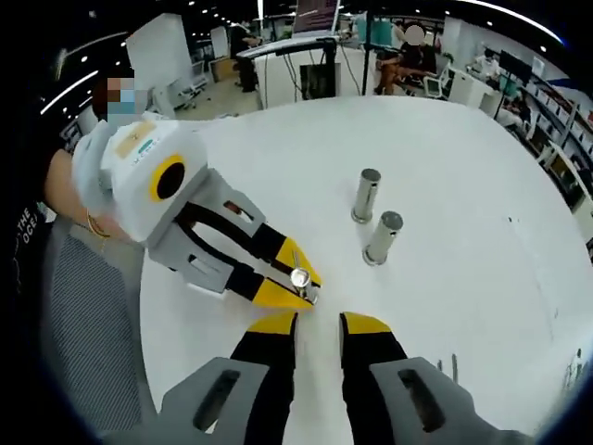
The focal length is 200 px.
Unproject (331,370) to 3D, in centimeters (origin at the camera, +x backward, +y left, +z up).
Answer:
(-13.8, -2.0, -12.7)

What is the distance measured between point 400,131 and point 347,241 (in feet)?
0.946

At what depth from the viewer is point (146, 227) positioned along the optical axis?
0.084 m

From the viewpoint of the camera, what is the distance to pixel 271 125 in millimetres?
372

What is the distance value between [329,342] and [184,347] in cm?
15.4

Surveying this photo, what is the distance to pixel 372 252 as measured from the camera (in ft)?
0.601

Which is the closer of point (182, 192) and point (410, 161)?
point (182, 192)

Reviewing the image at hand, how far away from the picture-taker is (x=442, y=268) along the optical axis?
181 mm

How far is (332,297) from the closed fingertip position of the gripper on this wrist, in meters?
0.056

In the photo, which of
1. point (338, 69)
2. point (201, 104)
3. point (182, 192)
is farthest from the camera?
point (201, 104)

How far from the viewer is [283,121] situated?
37.8cm

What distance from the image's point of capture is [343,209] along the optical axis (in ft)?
0.772

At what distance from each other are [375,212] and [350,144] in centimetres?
15.1

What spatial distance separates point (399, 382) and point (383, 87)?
2.391 m

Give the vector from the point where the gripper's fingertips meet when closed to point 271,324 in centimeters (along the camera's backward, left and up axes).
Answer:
(3.4, 2.4, 1.1)

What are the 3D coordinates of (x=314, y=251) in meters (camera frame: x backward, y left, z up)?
(-0.207, -0.006, -0.027)

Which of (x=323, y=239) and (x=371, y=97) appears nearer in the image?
(x=323, y=239)

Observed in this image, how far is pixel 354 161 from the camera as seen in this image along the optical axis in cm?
28.5

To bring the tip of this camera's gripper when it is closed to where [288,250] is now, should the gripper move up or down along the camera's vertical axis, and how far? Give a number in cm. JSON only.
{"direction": "up", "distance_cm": 4.3}

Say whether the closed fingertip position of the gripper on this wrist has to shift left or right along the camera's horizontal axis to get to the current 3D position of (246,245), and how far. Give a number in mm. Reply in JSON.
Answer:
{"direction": "left", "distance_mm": 53}

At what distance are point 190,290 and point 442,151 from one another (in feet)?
1.539

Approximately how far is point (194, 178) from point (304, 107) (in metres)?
0.405

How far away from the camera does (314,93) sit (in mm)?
1912

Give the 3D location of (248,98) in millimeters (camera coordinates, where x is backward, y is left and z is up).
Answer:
(-2445, 921, 1950)

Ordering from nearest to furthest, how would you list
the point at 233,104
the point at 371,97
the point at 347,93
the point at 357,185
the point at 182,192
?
1. the point at 182,192
2. the point at 357,185
3. the point at 371,97
4. the point at 347,93
5. the point at 233,104

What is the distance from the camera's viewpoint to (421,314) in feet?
0.517

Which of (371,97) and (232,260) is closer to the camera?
(232,260)
